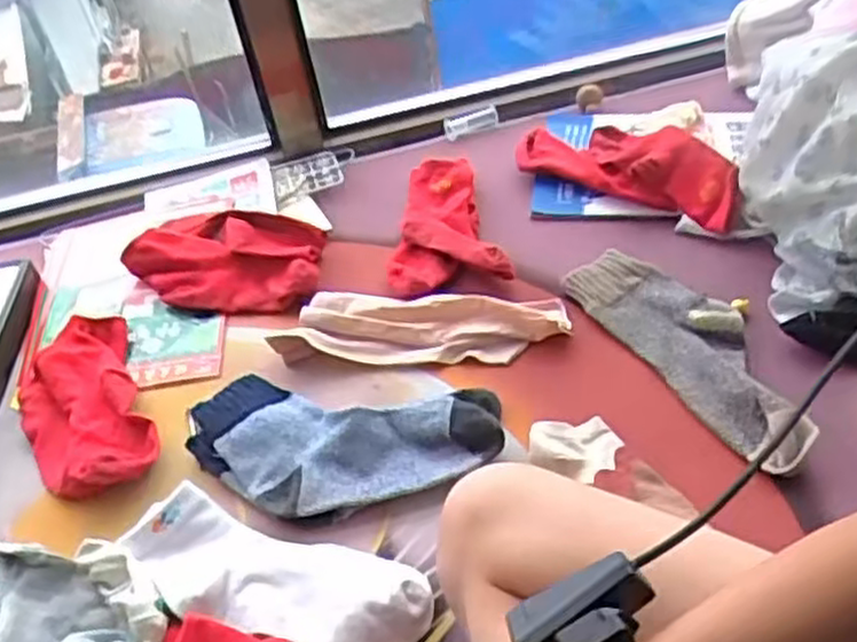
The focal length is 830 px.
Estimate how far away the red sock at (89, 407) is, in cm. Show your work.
Opposite edges: (74, 315), (123, 483)
Real span ≈ 15.9 cm
Span in pixels = √((123 − 74)² + (483 − 315)²) = 175 px
Depth = focal length × real span / span in pixels = 830 × 15.9 / 175 = 75.4 cm
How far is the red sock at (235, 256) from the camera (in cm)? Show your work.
Opposite edges: (120, 258), (321, 258)
Real span ≈ 21.3 cm
Span in pixels = 321 − 120 = 201 px
Depth = focal length × real span / span in pixels = 830 × 21.3 / 201 = 88.0 cm
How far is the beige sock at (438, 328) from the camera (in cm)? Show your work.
Opposite edges: (296, 326), (570, 334)
Real span ≈ 25.9 cm
Span in pixels = √((570 − 296)² + (334 − 326)²) = 274 px
Depth = focal length × real span / span in pixels = 830 × 25.9 / 274 = 78.5 cm
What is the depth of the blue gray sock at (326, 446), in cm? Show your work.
Opposite edges: (186, 440), (496, 458)
Real span ≈ 25.6 cm
Span in pixels = √((496 − 186)² + (458 − 440)²) = 311 px
Depth = focal length × real span / span in pixels = 830 × 25.6 / 311 = 68.3 cm
